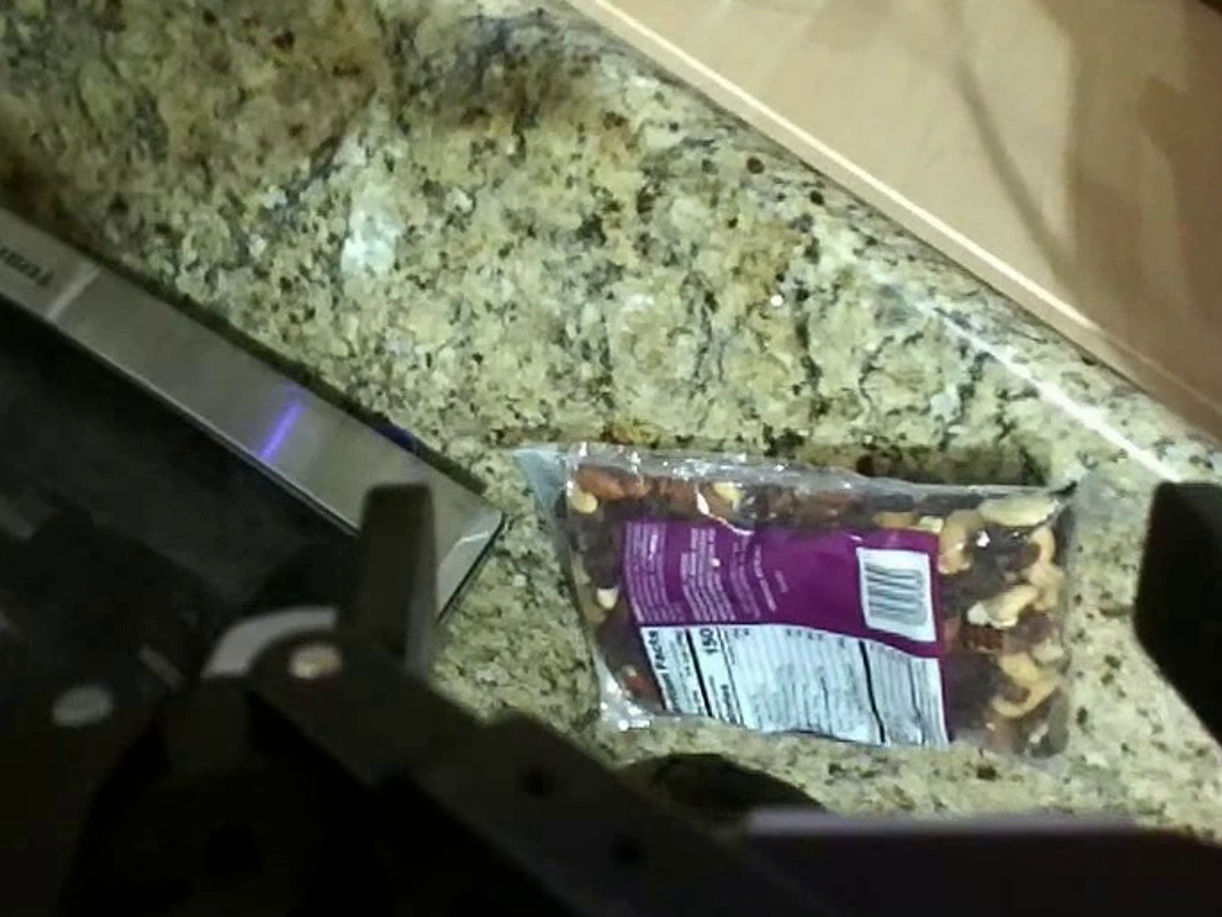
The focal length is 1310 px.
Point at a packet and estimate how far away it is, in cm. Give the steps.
Position in the image: (784, 612)
Endpoints: (573, 582), (1064, 623)
Span in the image = √((1064 - 573)² + (623 - 582)²) = 493 px
Actual span ≈ 18.7 cm
Depth = focal length · actual span / span in the image = 1310 · 18.7 / 493 = 49.7 cm
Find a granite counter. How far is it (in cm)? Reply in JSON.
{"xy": [473, 159], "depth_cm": 48.5}
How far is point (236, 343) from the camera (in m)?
0.579
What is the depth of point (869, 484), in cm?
46.0
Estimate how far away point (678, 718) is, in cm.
59.6
